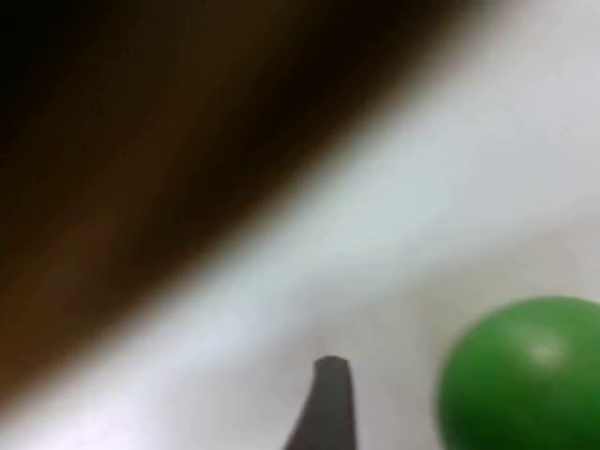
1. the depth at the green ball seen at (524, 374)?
about 10.8 centimetres
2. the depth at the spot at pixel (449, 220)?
about 13.1 centimetres
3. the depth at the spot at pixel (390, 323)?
about 12.9 centimetres
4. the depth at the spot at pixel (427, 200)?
about 13.1 centimetres
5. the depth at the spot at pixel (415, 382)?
about 13.0 centimetres
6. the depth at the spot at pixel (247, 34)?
about 13.3 centimetres
